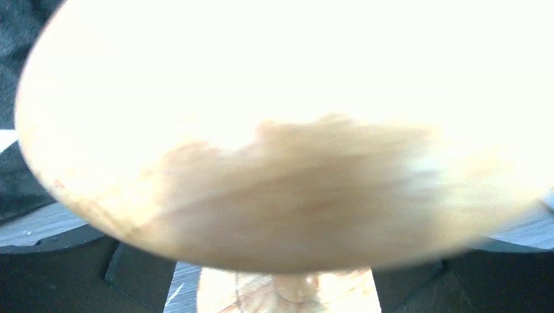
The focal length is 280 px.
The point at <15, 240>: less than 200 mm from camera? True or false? false
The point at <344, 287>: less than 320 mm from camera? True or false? true
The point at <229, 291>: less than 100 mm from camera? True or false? false
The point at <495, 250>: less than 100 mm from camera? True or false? true
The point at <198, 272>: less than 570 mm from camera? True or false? true
